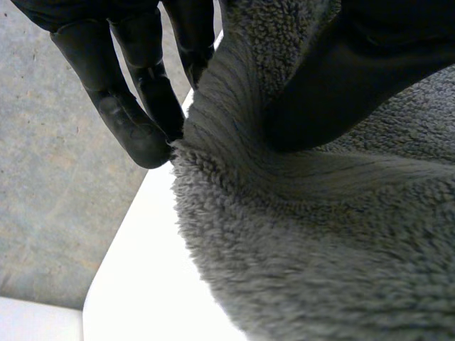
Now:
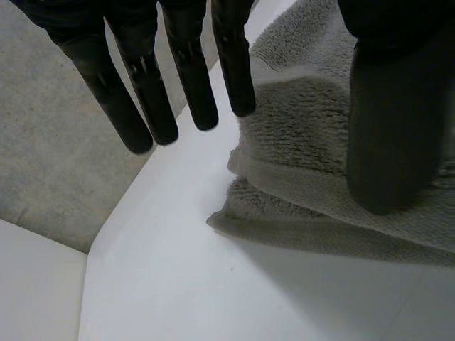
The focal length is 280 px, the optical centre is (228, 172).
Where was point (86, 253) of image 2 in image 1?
[80, 309]
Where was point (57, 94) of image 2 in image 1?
[28, 152]
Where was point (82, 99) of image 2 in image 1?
[56, 153]
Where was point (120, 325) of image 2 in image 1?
out of view
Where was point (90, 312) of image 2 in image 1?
out of view
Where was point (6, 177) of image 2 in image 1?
out of view
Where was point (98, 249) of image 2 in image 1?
[93, 306]
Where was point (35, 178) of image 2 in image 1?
[15, 242]
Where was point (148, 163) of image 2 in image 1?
[133, 206]
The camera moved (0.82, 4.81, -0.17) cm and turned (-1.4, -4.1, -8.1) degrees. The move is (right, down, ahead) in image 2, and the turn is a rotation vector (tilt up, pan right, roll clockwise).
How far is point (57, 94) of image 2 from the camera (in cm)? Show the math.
Match in image 1: (28, 152)
Lens distortion: small
With the camera's turn undone = (28, 152) rotated by (1.4, 4.1, 8.1) degrees = (61, 121)
Disparity in y = 121 - 94 = 27 px
Pixels from centre = 121 - 172 = -51 px
Depth = (focal length · move down - pixels from centre · move ahead) / disparity = (280 · 4.81 - (-51) · (-0.17)) / 27 = (1346.8 - 8.67) / 27 = 1338.13 / 27 = 49.6 cm
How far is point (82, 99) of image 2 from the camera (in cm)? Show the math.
Match in image 1: (56, 153)
Lens distortion: small
With the camera's turn undone = (56, 153) rotated by (1.4, 4.1, 8.1) degrees = (87, 125)
Disparity in y = 125 - 99 = 26 px
Pixels from centre = 125 - 172 = -47 px
Depth = (focal length · move down - pixels from centre · move ahead) / disparity = (280 · 4.81 - (-47) · (-0.17)) / 26 = (1346.8 - 7.99) / 26 = 1338.81 / 26 = 51.5 cm
